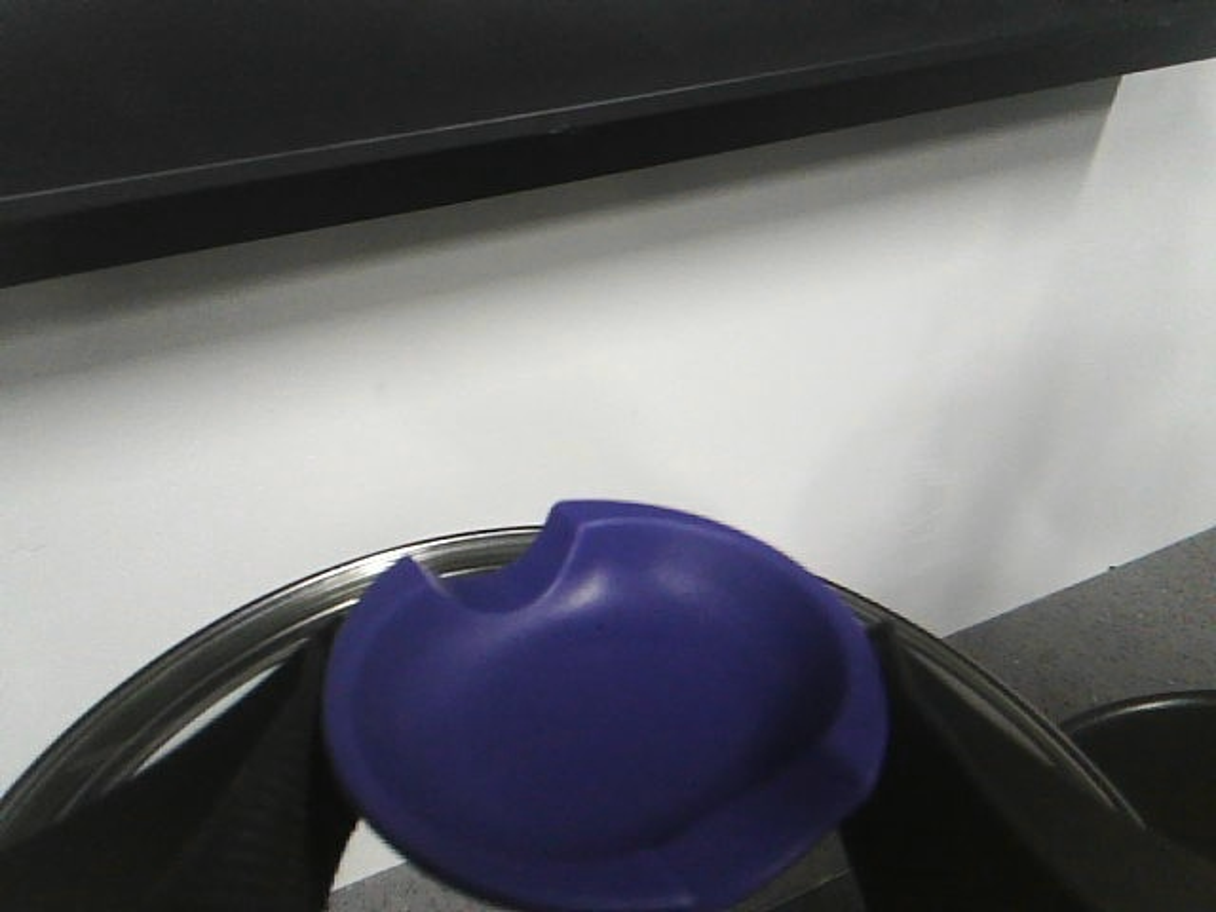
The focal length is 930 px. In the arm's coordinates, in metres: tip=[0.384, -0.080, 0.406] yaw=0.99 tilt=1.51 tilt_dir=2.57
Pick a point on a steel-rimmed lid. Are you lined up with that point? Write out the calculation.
Steel-rimmed lid: pixel (192, 656)
Going straight down, the gripper lands at: (605, 684)
Offset right in the image ≈ -0.073 m
Offset up in the image ≈ 0.038 m
Image right, in the arm's axes = (cos(yaw), sin(yaw)) = (cos(0.99), sin(0.99)) = (0.549, 0.836)
Image up, in the arm's axes = (-sin(yaw), cos(yaw)) = (-0.836, 0.549)
Move = offset right × image right + offset up × image up = -0.073 × (0.549, 0.836) + 0.038 × (-0.836, 0.549) = (-0.072, -0.040) m
Target = tip + move = (0.384, -0.080) + (-0.072, -0.040) = (0.312, -0.120) m
Length of the move = √((-0.072)² + (-0.040)²) = 0.082 m
Lined up (within 0.02 m)? 0.082 ≥ 0.02, so no
